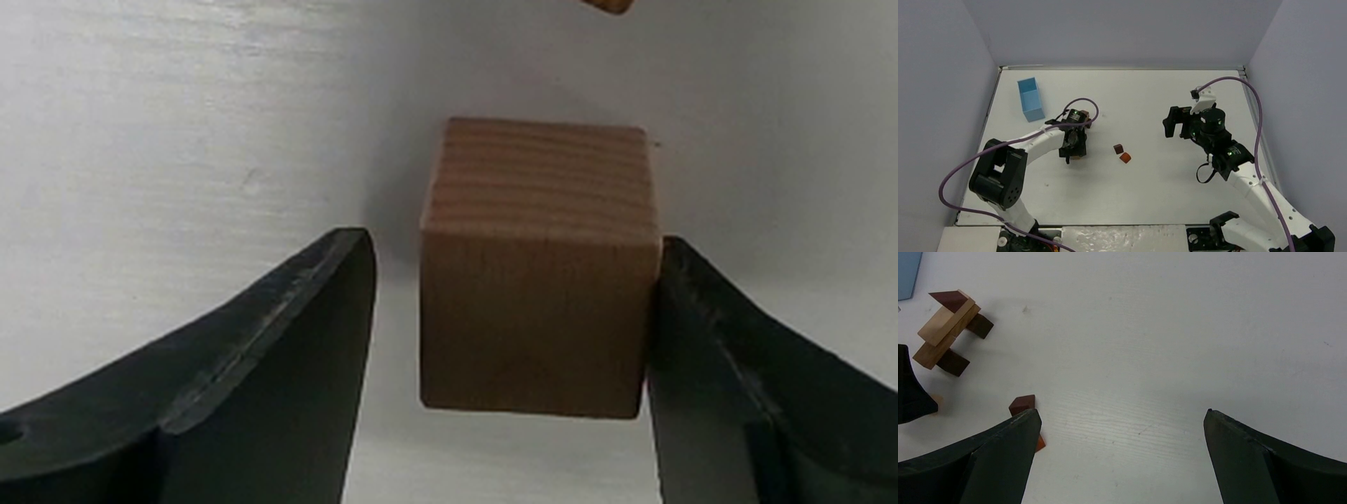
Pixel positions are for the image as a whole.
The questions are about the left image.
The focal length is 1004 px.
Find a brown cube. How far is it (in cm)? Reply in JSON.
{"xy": [536, 266], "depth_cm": 12.4}
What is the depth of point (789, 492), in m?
0.065
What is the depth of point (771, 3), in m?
0.138
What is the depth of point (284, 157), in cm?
15.0
